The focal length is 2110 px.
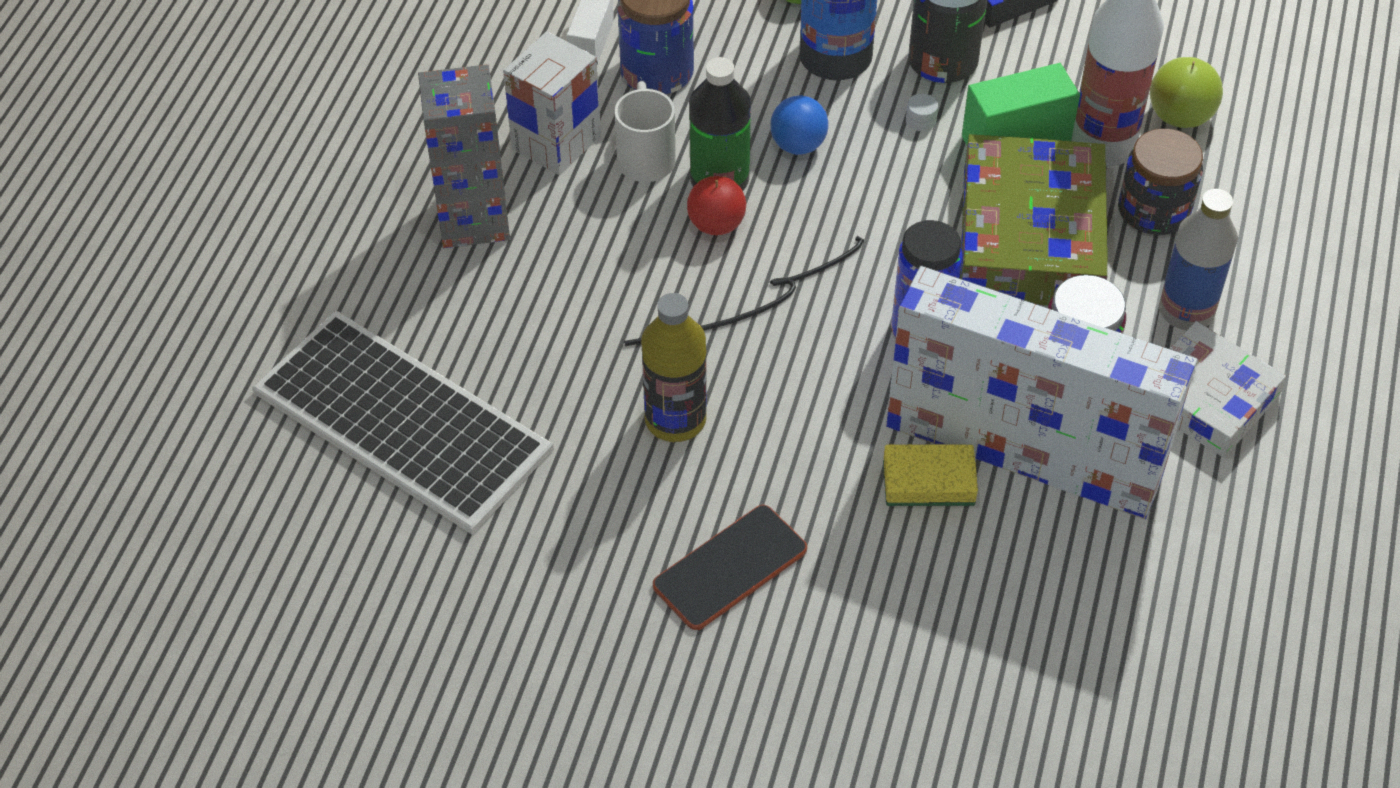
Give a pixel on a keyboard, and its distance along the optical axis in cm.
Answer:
(404, 421), 218.4 cm

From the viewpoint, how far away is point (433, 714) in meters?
1.994

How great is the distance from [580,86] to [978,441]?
0.607 metres

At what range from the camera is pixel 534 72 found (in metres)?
2.331

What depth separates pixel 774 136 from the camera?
2.401m

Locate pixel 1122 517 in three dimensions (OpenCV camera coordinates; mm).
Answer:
(425, 124, 2124)

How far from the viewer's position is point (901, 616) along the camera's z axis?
2.056 m

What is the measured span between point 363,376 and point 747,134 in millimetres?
500

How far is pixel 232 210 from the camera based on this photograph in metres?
2.381

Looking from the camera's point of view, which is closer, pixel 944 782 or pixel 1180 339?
pixel 944 782

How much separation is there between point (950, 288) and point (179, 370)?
824 millimetres

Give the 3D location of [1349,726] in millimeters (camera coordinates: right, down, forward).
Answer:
(610, 312, 1981)

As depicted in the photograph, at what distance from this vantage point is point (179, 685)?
201.4 cm

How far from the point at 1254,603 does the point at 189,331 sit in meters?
1.146

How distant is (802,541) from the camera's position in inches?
82.63

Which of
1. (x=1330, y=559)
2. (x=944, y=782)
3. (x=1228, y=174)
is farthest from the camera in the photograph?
(x=1228, y=174)

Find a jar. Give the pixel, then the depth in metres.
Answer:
[1161, 181], 2.281 metres

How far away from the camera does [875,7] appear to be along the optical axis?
2446mm

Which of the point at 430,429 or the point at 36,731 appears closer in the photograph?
the point at 36,731
